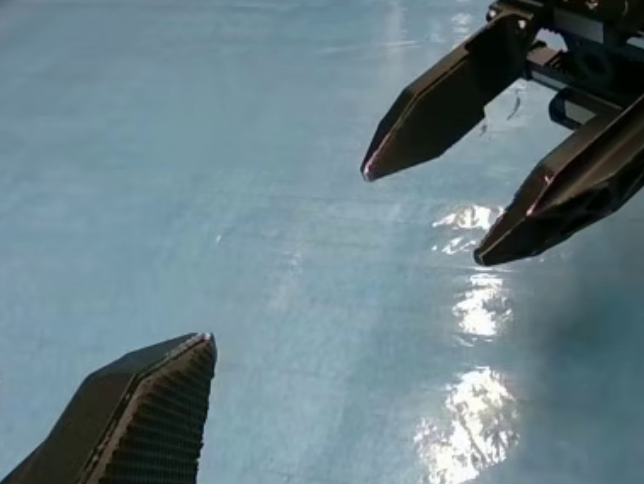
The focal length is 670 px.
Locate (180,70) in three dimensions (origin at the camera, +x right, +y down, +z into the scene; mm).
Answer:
(-88, -108, 431)

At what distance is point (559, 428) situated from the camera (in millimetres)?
192

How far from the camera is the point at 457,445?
0.634 feet

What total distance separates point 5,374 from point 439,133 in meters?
0.170

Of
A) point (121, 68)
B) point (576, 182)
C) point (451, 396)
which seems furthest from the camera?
point (121, 68)

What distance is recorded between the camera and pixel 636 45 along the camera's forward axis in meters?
0.177

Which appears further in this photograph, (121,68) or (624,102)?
(121,68)

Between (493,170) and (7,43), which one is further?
(7,43)

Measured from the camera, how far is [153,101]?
40.3 centimetres

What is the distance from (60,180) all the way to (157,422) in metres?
0.289

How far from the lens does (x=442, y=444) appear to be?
0.195m

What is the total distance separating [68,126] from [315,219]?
0.176 meters

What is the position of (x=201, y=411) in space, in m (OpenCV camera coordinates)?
(-0.017, 0.025, 0.098)

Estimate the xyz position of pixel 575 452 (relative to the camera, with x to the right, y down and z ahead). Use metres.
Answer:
(0.073, 0.061, 0.185)

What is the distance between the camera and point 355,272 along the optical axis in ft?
0.868

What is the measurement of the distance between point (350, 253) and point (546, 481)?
12.4cm

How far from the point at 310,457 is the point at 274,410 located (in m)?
0.023

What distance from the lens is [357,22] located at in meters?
0.464

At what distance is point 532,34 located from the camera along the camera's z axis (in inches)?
8.18

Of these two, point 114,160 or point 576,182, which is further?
point 114,160

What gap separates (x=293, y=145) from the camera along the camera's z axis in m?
0.350

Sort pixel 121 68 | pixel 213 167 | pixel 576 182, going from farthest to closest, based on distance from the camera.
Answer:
pixel 121 68
pixel 213 167
pixel 576 182

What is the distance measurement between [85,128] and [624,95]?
294mm
